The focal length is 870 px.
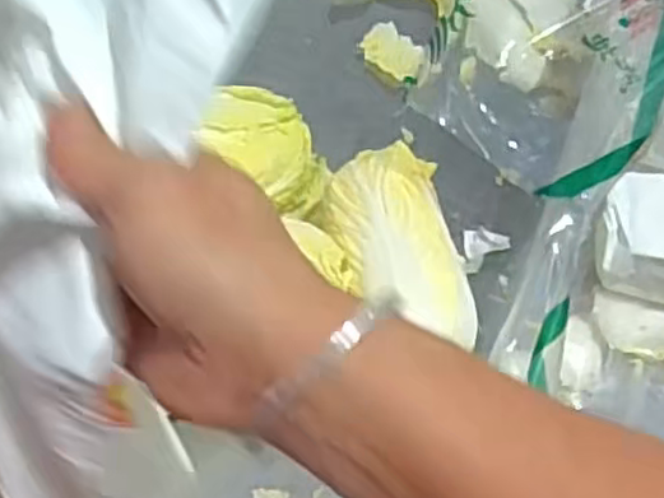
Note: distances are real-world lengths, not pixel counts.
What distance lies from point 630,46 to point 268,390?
1.457 ft

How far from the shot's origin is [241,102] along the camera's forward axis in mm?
649

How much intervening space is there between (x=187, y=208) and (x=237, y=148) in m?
0.411

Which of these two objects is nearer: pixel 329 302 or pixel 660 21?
pixel 329 302

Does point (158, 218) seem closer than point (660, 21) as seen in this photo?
Yes

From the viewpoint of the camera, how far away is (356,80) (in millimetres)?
780

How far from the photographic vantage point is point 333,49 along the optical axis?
0.806 m

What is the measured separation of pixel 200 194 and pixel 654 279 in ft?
1.524

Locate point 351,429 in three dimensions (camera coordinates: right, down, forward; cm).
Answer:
(0.5, 4.6, 22.0)

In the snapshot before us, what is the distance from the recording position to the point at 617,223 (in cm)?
60.0

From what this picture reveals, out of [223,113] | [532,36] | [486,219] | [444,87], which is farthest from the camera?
[532,36]

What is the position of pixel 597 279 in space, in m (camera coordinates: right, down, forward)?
(0.200, 0.023, 0.644)

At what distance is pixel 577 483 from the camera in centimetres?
20.5

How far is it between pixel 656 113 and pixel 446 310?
0.628ft

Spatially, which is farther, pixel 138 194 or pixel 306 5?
pixel 306 5

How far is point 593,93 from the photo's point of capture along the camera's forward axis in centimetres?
58.7

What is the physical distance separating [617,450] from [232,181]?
123 mm

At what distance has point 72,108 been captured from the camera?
26.3 cm

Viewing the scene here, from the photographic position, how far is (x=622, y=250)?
60.0 centimetres

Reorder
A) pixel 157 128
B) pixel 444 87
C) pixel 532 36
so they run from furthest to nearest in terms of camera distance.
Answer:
1. pixel 532 36
2. pixel 444 87
3. pixel 157 128

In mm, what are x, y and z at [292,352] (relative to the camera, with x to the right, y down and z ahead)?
(-10, 26, 220)

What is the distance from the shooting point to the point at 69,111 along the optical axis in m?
0.262

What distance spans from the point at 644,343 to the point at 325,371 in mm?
479
